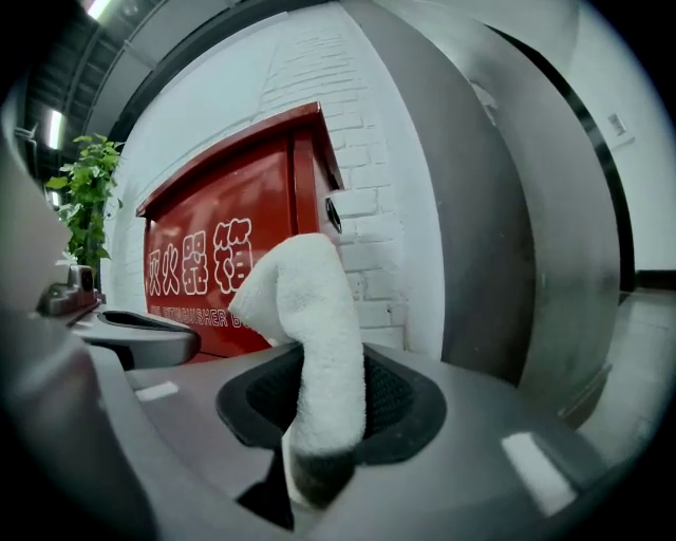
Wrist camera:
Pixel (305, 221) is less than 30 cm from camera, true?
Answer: Yes
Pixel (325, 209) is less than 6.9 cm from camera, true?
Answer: No
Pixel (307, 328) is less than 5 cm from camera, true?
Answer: No
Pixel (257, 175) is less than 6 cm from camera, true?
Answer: No
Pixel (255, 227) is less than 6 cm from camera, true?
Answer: No
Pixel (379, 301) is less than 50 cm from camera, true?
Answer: Yes
